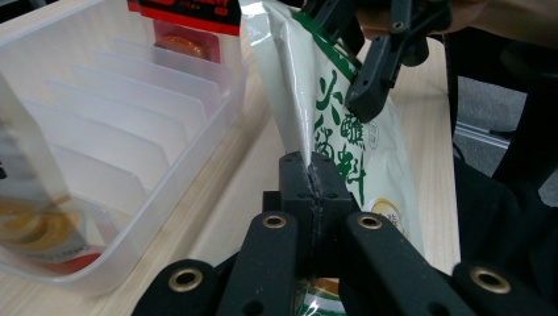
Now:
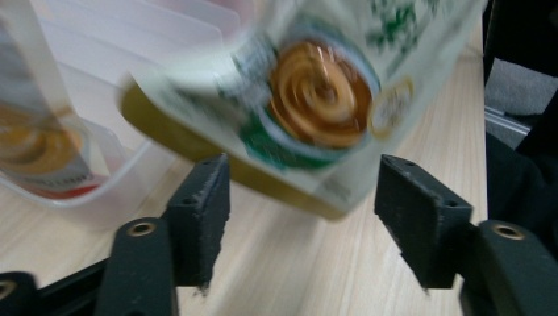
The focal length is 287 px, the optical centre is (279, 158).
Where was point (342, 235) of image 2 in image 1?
hidden
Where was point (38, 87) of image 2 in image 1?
[41, 183]
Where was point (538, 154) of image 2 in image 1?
[513, 180]
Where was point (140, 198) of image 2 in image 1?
[133, 261]
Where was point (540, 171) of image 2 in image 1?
[514, 197]
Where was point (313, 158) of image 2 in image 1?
hidden
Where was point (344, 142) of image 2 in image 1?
moved
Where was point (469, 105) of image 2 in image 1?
[438, 143]
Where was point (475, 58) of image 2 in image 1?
[441, 96]
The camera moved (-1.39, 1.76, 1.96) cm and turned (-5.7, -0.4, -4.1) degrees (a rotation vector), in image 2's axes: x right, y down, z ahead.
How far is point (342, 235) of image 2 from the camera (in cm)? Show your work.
Same point in image 1: hidden, so can't triangulate
Depth ≈ 18.5 cm
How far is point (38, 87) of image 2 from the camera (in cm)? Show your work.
Same point in image 1: (41, 183)
Lens distortion: small
Corrected for the turn = (41, 183) rotated by (5.7, 0.4, 4.1) degrees = (44, 137)
Disparity in y = 137 - 87 = 50 px
Pixels from centre = 137 - 158 = -21 px
Depth = (focal length × move down - pixels from centre × move ahead) / disparity = (287 × 1.76 - (-21) × 1.96) / 50 = (505.12 - (-41.16)) / 50 = 546.28 / 50 = 10.9 cm
